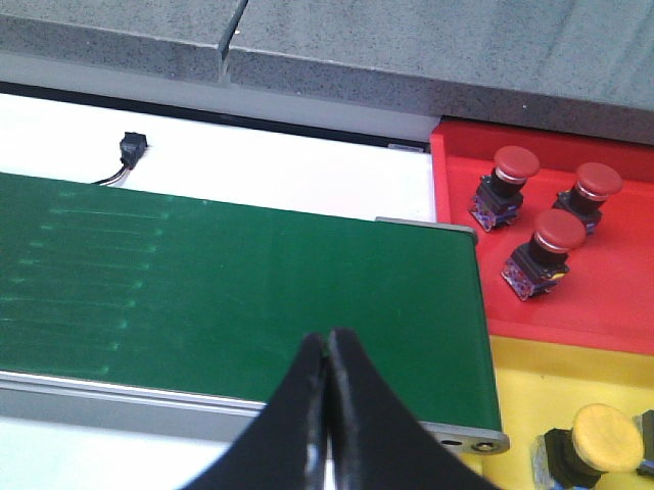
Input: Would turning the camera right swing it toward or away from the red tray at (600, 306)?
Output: Toward.
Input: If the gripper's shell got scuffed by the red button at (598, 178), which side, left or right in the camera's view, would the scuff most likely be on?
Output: Right.
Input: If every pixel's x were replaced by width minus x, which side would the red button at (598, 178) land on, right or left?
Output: Left.
